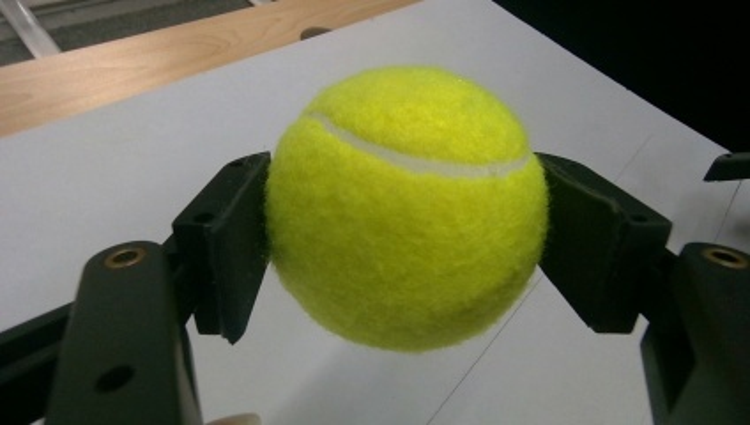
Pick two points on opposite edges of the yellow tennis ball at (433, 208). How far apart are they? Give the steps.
True size ≈ 6.9 cm
Edges: (266, 208), (547, 208)
Size in pixels = 547 - 266 = 281 px
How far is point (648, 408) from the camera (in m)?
0.232
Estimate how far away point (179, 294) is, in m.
0.075
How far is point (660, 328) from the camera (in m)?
0.074
